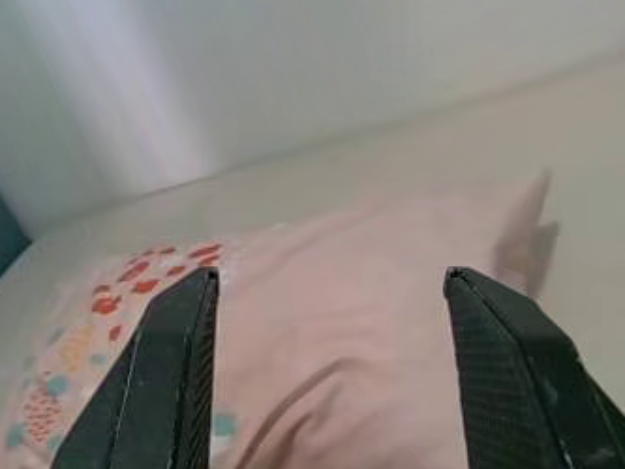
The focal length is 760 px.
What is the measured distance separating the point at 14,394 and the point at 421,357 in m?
0.479

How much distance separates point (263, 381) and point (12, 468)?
32.2 cm

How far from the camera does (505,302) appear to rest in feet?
0.327

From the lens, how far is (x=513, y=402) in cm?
8.7

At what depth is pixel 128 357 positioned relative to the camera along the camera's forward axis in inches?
3.37

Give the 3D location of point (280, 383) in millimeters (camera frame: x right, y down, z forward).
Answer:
(-30, 131, 679)

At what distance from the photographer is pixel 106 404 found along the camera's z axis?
7.9 cm

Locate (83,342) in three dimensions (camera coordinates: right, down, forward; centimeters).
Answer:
(-25.1, 11.8, 82.1)

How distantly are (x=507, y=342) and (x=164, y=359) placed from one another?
3.9 centimetres

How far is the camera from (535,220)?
2.704 ft

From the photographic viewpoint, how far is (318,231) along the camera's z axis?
0.814 meters

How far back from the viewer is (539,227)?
0.933 m

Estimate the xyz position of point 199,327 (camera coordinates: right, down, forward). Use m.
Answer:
(-0.014, 0.011, 0.092)

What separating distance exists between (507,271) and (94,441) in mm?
713

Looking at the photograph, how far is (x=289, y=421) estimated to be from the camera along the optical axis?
2.182 ft

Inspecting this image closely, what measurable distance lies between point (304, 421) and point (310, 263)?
168 millimetres

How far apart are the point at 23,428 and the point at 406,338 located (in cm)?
43.2

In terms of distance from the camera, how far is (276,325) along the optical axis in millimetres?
718
